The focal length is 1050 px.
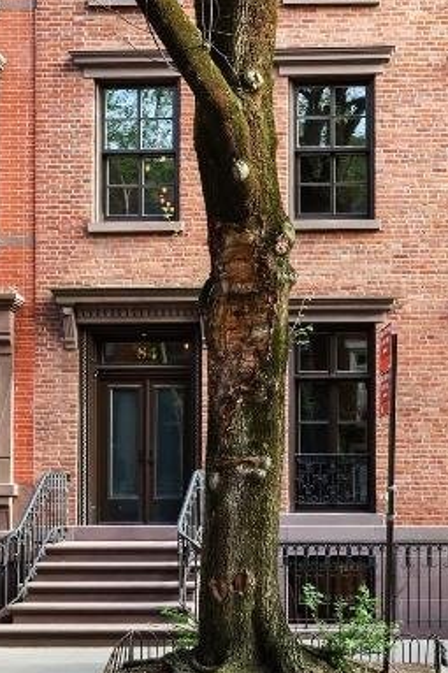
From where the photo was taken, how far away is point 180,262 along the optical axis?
14820 millimetres

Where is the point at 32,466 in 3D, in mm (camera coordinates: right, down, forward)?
(-2632, 1780, 14891)

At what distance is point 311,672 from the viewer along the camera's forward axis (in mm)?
9426

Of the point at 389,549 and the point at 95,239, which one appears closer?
the point at 389,549

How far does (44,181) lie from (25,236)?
0.82 m

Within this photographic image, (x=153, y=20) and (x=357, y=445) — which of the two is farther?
(x=357, y=445)

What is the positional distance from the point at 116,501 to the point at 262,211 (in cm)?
722

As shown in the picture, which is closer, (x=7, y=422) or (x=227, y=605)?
(x=227, y=605)

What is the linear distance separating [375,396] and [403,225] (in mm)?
2395

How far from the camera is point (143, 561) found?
13.6 metres

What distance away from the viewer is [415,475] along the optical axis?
1432 cm

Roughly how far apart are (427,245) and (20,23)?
6.62 metres

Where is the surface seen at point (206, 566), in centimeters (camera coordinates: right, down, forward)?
(-15, 201, 944)

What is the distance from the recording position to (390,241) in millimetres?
14507

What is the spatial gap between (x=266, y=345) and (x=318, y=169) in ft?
20.6

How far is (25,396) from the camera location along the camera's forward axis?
14952mm

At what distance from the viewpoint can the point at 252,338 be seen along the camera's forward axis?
9.18 metres

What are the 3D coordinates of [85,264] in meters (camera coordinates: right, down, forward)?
(-1.95, -1.02, 14.94)

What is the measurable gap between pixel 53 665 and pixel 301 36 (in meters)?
8.79

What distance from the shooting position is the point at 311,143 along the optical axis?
14.8 metres

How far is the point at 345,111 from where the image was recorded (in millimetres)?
14788
